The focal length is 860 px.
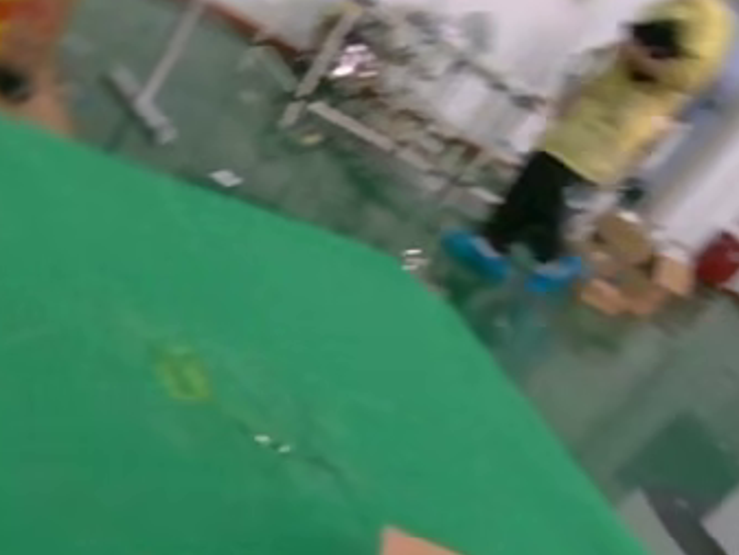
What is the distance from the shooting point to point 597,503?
748mm

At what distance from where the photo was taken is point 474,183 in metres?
5.57

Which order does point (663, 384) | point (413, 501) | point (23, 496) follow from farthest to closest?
point (663, 384)
point (413, 501)
point (23, 496)

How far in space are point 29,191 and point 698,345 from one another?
17.408 feet

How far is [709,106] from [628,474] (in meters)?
3.99

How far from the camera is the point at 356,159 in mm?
4771

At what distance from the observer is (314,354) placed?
67.3 centimetres

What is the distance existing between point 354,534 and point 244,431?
0.09m

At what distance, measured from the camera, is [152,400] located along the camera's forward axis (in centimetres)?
49.7

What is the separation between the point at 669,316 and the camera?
220.76 inches

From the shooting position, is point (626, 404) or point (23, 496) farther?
point (626, 404)

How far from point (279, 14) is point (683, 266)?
108.69 inches

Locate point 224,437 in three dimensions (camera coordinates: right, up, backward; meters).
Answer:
(-0.088, -0.097, -0.510)

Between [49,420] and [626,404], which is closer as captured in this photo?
[49,420]

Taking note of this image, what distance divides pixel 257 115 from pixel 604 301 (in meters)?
2.21

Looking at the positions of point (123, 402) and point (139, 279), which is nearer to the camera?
point (123, 402)

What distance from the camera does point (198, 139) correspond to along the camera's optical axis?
11.973 feet

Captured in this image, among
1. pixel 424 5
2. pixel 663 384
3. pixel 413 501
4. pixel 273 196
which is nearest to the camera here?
pixel 413 501

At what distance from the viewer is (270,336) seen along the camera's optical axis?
0.65m

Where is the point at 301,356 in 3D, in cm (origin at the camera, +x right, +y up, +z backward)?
(-5.3, -6.1, -65.7)

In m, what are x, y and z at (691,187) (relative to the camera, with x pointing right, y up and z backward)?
(2.372, 0.649, -6.630)

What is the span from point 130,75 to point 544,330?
218.7 cm

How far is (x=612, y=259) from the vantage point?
5.13m
